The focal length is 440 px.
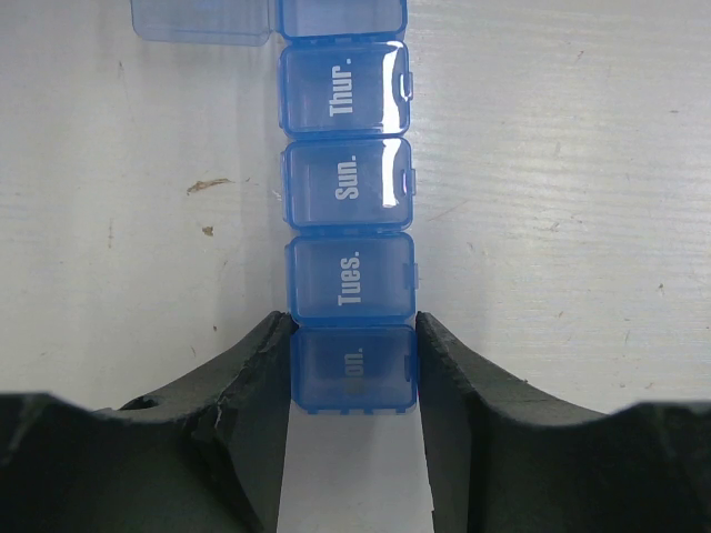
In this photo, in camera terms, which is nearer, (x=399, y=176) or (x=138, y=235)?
(x=399, y=176)

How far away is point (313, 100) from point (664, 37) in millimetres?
122

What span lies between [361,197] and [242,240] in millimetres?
50

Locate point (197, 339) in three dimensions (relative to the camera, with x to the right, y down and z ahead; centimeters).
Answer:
(-5.8, 2.5, 15.9)

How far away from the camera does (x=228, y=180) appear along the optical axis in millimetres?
154

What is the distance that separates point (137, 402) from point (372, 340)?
74mm

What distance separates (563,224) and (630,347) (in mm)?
51

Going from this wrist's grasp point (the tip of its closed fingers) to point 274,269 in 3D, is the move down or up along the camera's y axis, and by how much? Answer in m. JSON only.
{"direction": "up", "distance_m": 0.019}

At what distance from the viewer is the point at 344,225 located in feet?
0.435

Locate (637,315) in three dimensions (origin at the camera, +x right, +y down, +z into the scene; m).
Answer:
(0.101, 0.016, 0.154)

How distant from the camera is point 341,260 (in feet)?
0.436

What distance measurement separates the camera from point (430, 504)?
0.162 meters

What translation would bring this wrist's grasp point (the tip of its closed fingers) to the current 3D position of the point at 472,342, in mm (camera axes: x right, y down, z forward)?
(42, 8, 7)

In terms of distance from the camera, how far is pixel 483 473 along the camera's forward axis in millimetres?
67

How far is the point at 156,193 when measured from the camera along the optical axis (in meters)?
0.155

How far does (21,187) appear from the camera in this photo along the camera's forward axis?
15.6 cm

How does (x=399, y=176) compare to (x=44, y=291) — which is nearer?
(x=399, y=176)

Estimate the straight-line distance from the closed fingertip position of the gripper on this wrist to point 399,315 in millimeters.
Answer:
21

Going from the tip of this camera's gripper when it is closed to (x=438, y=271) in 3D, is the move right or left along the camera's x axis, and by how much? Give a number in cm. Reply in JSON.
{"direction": "right", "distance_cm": 2.9}

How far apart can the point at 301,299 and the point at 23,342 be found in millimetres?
112

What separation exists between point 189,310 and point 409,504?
0.358ft

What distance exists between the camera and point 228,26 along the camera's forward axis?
0.491 ft

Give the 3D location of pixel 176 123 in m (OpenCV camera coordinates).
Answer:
(-0.064, -0.052, 0.153)

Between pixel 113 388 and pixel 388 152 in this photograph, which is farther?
pixel 113 388

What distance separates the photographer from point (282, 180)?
0.437 ft
